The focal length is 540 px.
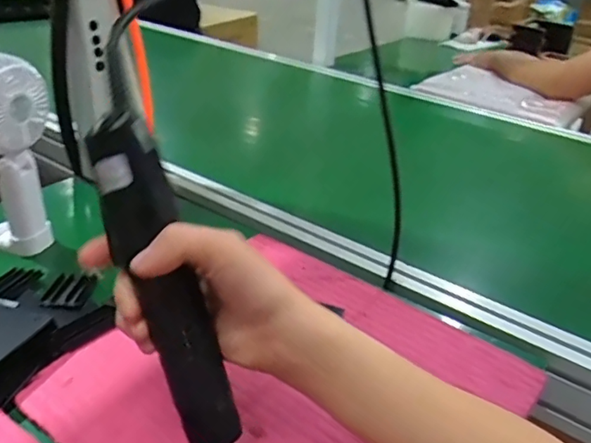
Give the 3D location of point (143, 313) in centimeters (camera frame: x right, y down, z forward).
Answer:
(-8.7, 5.3, 31.1)

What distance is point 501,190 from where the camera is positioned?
3.882ft

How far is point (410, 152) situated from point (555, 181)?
12.45 inches

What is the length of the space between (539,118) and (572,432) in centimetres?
71.2

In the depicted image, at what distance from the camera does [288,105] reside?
60.90 inches

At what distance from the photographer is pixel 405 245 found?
1435mm

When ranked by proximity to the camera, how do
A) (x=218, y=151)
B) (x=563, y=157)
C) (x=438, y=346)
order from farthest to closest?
(x=218, y=151), (x=563, y=157), (x=438, y=346)

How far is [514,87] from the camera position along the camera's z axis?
1151 mm

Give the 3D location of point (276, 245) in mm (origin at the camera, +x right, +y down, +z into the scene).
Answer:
(-21, 26, 596)

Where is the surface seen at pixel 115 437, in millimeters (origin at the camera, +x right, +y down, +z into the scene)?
(-123, 147, 366)

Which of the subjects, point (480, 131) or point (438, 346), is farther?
point (480, 131)

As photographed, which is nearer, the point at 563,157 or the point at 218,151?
the point at 563,157

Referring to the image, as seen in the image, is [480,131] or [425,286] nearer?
[425,286]

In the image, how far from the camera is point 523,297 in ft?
4.439

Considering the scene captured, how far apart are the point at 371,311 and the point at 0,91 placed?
37.8 centimetres

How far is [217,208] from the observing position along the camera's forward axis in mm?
676

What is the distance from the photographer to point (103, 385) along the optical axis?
1.327 feet

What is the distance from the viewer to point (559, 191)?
109.1 centimetres

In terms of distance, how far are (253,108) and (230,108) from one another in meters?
0.079

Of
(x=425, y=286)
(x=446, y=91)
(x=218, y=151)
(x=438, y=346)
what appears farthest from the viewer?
(x=218, y=151)

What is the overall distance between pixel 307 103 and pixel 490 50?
0.527m

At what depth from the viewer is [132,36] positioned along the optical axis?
0.665 meters

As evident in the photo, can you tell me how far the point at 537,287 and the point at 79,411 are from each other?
3.887ft
